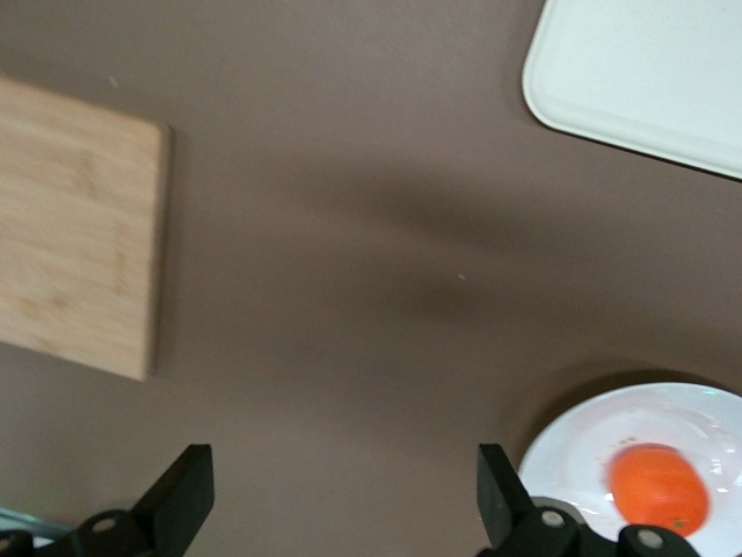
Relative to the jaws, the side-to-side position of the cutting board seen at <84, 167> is 221 millimetres to the left.
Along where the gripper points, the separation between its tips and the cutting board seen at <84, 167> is 202 millimetres.
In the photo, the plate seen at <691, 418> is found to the right of the gripper.
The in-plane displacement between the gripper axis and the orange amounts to 249 millimetres to the right and 130 millimetres down.
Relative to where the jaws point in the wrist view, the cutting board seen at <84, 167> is 137 millimetres up.
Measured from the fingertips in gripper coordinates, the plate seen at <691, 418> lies 277 millimetres to the right, 70 millimetres down and 206 millimetres forward.
